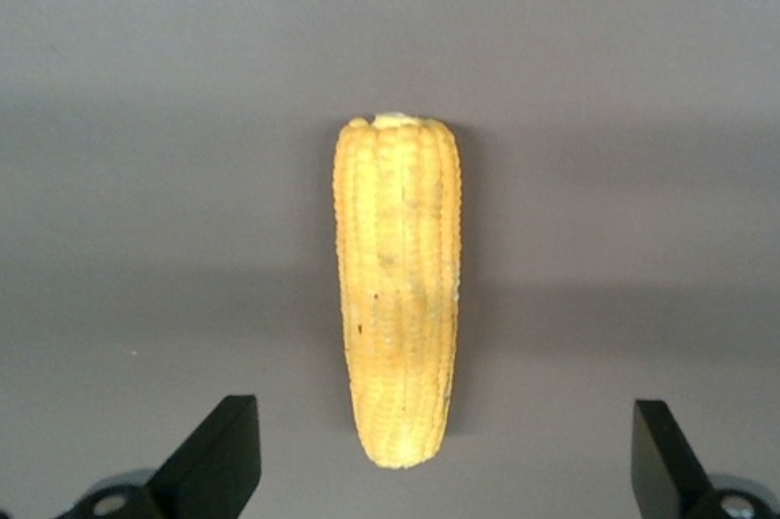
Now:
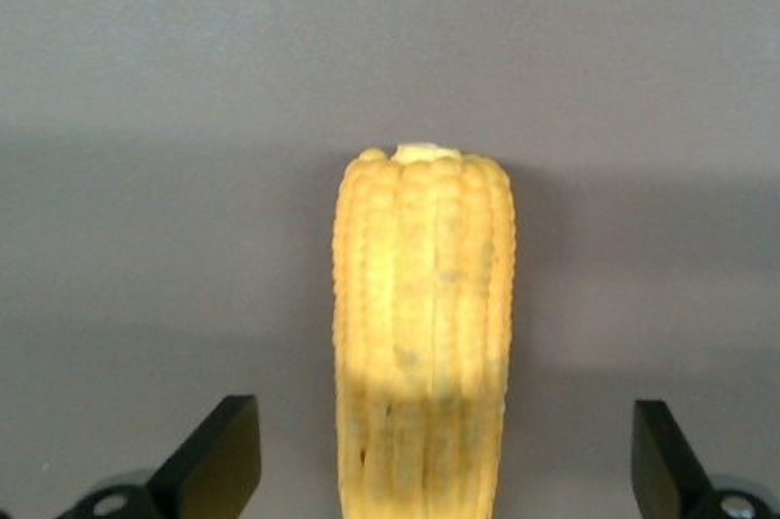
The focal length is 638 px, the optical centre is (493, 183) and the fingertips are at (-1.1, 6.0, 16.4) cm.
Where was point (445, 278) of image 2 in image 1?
[410, 206]
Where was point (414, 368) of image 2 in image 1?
[392, 267]
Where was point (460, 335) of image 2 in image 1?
[422, 243]
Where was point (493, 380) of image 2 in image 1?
[447, 274]
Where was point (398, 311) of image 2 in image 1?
[379, 229]
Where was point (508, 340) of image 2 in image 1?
[457, 247]
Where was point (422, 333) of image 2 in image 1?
[396, 242]
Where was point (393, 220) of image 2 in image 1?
[373, 168]
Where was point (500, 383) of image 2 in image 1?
[452, 277]
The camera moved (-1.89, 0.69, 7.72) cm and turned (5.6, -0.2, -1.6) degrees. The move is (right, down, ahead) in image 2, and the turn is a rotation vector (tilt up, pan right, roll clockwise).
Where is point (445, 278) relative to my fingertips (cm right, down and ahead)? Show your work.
Same point in image 1: (410, 206)
Lens distortion: small
Without the rotation = (410, 206) rotated by (-5.6, 0.2, 1.6) degrees = (410, 267)
Shift in x = 410 - 445 = -35 px
Pixels from centre = 410 - 493 = -83 px
Depth = (focal length · move right - pixels from centre · move ahead) / shift = (638 · (-1.89) - (-83) · 7.72) / (-35) = (-1205.82 - (-640.76)) / (-35) = -565.06 / (-35) = 16.1 cm
Right of the camera = (x - centre x) · depth / focal length = (445 - 493) · 16.1 / 638 = -1.2 cm
Down from the camera = (y - centre y) · depth / focal length = (278 - 183) · 16.1 / 638 = 2.4 cm
Offset = (right, down, depth) - fingertips = (-1.2, 2.4, 16.1) - (-1.1, 6.0, 16.4) = (-0.1, -3.6, -0.3) cm
Between the fingers? no
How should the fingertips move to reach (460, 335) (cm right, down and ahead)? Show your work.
Same point in image 1: (422, 243)
Lens distortion: small
Without the rotation = (422, 243) rotated by (-5.6, 0.2, 1.6) degrees = (421, 305)
Shift in x = 421 - 460 = -39 px
Pixels from centre = 421 - 493 = -72 px
Depth = (focal length · move right - pixels from centre · move ahead) / shift = (638 · (-1.89) - (-72) · 7.72) / (-39) = (-1205.82 - (-555.84)) / (-39) = -649.98 / (-39) = 16.7 cm
Right of the camera = (x - centre x) · depth / focal length = (460 - 493) · 16.7 / 638 = -0.9 cm
Down from the camera = (y - centre y) · depth / focal length = (335 - 183) · 16.7 / 638 = 4.0 cm
Offset = (right, down, depth) - fingertips = (-0.9, 4.0, 16.7) - (-1.1, 6.0, 16.4) = (0.2, -2.0, 0.3) cm
Between the fingers? no
